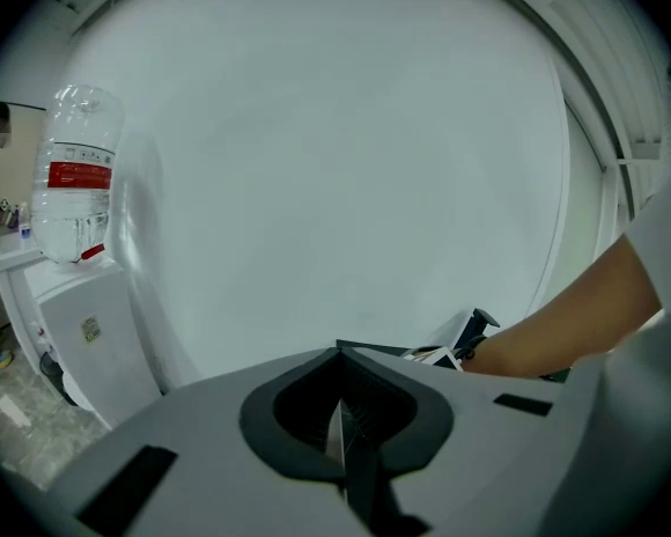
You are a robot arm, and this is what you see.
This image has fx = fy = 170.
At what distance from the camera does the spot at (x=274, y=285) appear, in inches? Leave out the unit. 17.2
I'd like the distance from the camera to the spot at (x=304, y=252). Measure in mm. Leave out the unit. 416
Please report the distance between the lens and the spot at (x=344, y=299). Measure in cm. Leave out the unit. 45.3
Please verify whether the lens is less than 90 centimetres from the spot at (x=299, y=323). Yes.
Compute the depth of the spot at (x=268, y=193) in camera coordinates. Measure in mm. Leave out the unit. 373
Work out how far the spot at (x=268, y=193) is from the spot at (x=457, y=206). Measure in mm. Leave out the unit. 479
